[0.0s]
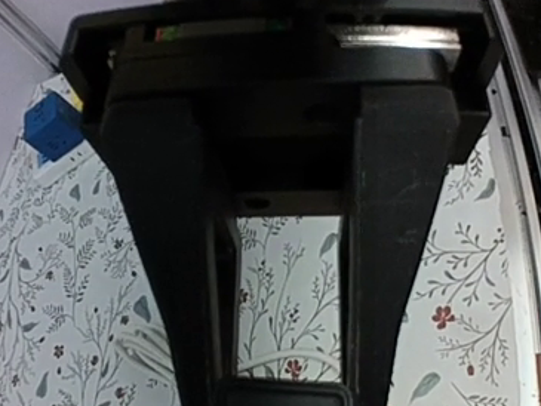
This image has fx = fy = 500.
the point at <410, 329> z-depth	39cm
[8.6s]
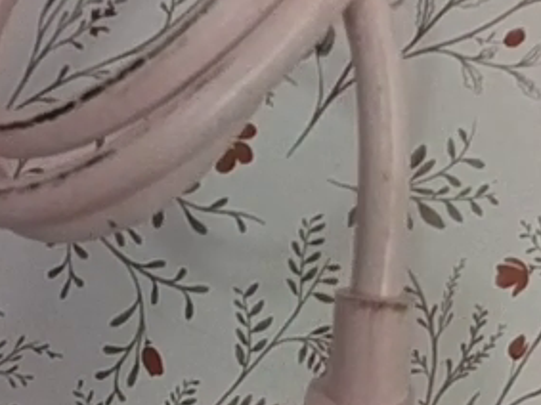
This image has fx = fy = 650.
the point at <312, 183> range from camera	22cm
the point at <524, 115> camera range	20cm
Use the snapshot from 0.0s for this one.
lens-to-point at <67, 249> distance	60cm
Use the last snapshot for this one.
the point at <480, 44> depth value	21cm
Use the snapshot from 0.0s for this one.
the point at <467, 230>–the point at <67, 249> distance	46cm
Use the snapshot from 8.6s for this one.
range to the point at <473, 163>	21cm
